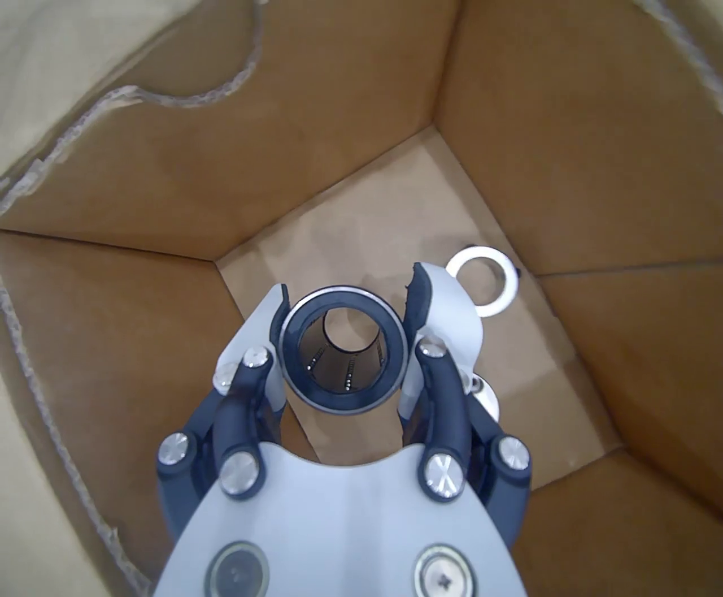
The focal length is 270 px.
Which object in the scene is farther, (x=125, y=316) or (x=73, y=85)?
(x=125, y=316)

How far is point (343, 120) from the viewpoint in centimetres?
15.3

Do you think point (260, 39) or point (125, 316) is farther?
point (125, 316)

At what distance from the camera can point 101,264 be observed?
134 millimetres

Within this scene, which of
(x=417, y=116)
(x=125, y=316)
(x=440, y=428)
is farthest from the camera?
(x=417, y=116)

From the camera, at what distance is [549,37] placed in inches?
3.71

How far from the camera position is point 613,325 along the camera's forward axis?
153 mm

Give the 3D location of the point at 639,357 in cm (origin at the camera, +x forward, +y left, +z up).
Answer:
(14.4, -16.9, -3.9)

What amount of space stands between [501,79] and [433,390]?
157mm

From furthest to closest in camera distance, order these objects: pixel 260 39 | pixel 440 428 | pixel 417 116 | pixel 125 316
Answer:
pixel 417 116 > pixel 125 316 > pixel 260 39 > pixel 440 428

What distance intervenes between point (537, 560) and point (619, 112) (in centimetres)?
26.0

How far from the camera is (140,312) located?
14.0 centimetres

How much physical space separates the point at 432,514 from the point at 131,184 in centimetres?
16.2

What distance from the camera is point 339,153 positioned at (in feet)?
0.602

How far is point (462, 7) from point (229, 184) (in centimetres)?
15.0

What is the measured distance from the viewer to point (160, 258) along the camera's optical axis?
0.178m

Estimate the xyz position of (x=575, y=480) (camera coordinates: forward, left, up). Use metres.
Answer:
(0.190, -0.172, -0.147)

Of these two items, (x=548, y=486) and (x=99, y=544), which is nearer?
(x=99, y=544)

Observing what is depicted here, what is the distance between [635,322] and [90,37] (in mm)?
272

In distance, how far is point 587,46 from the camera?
0.275 ft

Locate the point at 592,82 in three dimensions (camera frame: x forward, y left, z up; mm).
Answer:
(91, -92, 80)

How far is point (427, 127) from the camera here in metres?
0.211

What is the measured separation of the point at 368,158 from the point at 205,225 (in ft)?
0.429
